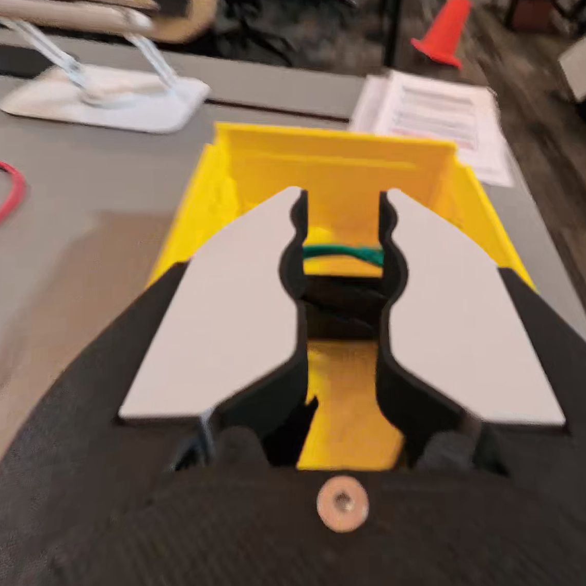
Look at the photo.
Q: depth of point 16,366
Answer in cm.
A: 32.1 centimeters
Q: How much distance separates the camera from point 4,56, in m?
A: 0.652 meters
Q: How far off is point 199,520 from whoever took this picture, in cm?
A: 5.6 centimeters
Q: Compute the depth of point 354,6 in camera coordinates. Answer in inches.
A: 135.4 inches
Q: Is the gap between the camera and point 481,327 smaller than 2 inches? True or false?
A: false
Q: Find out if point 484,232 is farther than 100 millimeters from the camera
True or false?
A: true
